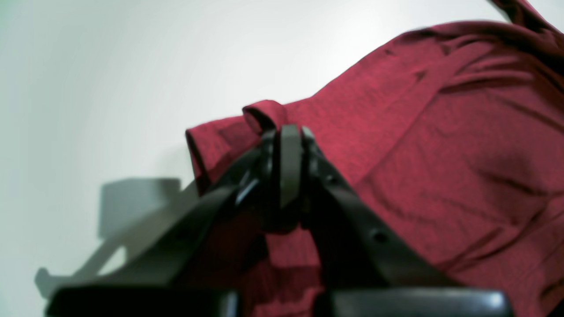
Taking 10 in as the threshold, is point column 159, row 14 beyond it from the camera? No.
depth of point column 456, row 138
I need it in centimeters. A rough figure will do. 21 cm.
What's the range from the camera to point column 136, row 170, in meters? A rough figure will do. 0.15 m.
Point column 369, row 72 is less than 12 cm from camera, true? No.
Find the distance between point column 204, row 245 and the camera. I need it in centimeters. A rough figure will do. 6 cm.
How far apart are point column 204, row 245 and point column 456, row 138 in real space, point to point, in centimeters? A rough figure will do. 23 cm.
